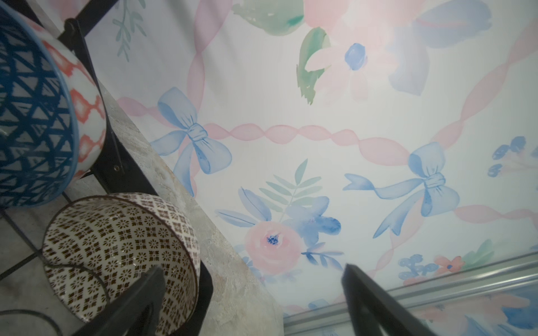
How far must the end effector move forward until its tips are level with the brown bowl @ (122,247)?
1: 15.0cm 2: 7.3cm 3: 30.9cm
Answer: 2
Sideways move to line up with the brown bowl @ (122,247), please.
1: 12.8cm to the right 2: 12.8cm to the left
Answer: 2
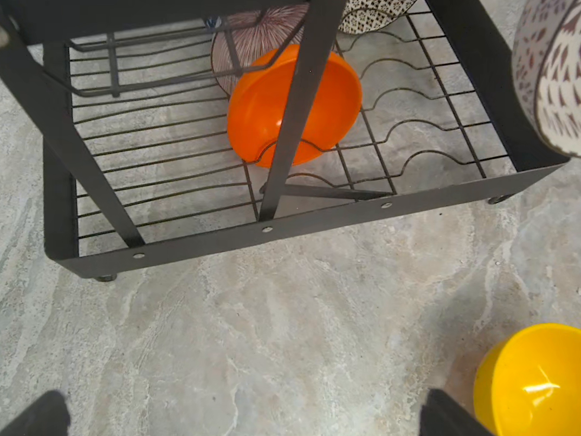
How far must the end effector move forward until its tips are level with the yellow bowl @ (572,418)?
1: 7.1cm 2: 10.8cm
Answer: 2
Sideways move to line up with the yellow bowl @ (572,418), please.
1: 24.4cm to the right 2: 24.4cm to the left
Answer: 1
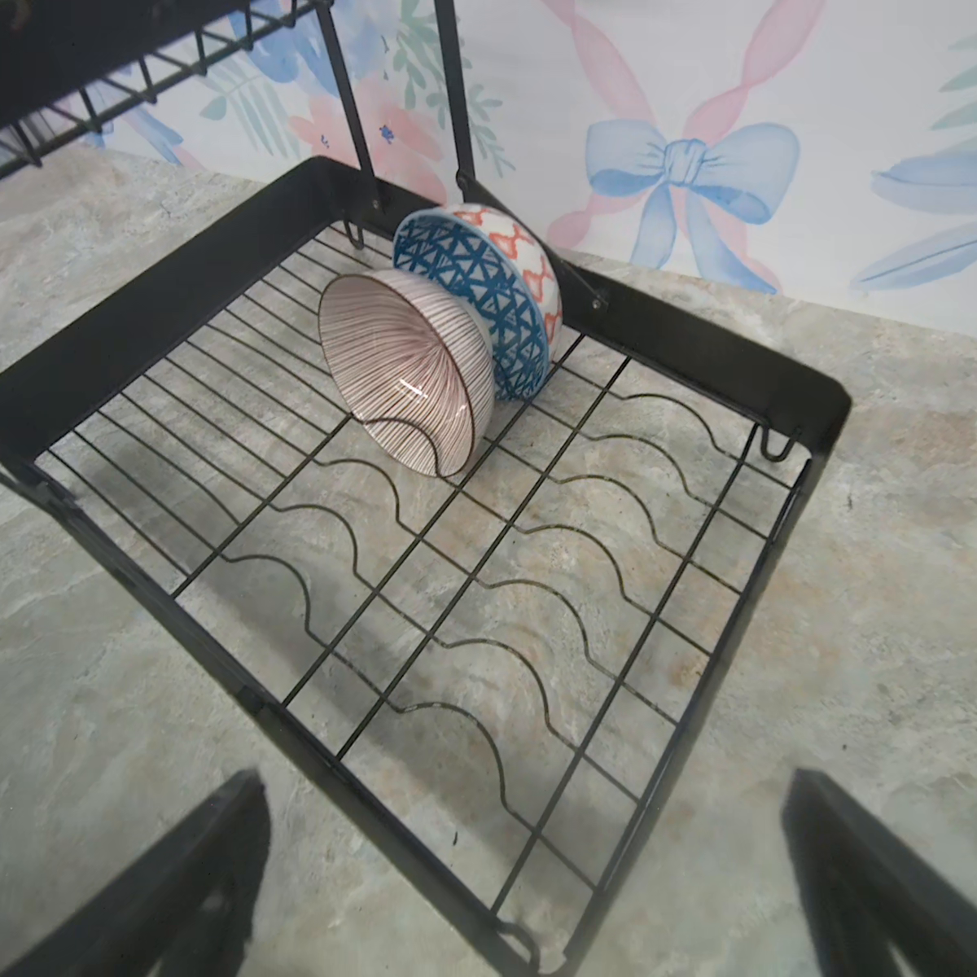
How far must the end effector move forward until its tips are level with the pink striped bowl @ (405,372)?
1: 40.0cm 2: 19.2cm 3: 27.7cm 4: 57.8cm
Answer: 3
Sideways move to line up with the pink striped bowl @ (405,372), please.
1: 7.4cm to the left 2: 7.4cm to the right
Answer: 1
